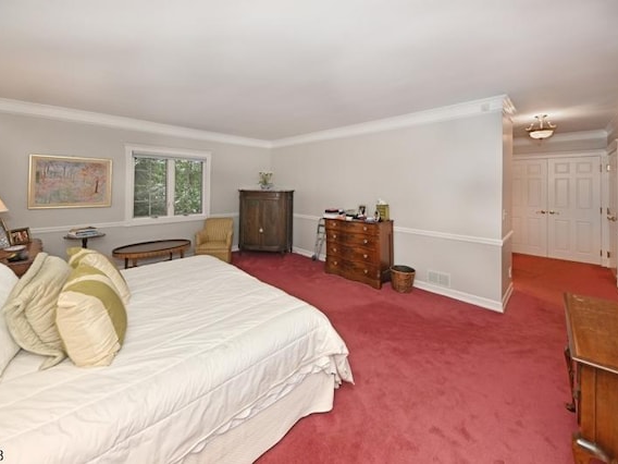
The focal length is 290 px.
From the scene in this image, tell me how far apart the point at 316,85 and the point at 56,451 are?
308cm

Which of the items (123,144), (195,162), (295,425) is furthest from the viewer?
(195,162)

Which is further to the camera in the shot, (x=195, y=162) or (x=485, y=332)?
(x=195, y=162)

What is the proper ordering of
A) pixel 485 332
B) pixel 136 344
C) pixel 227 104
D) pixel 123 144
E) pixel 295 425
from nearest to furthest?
pixel 136 344
pixel 295 425
pixel 485 332
pixel 227 104
pixel 123 144

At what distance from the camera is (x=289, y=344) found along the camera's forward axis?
61.1 inches

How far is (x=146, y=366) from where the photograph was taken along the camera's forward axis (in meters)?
1.17

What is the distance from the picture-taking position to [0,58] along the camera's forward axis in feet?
7.23

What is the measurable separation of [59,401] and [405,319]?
2.86m

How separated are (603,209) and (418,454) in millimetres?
6152

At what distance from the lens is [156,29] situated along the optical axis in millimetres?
1883

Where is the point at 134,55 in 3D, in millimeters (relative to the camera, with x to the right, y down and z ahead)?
(-1409, -1420, 2215)

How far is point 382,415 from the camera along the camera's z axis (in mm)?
1764

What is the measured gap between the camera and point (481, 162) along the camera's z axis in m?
3.44

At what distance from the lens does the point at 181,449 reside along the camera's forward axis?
1.12 m

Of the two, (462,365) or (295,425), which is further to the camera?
(462,365)

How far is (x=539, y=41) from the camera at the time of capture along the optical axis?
2121 millimetres

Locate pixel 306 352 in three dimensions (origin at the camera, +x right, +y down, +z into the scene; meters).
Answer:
(-0.02, 0.70, 1.65)

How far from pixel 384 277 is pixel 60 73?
4.26 metres

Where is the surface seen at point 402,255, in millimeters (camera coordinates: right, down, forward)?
(1340, 342, 4239)

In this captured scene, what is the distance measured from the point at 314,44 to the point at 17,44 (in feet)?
7.24

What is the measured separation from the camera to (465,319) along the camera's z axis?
10.3 feet

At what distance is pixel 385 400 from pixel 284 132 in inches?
175

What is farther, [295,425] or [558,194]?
[558,194]
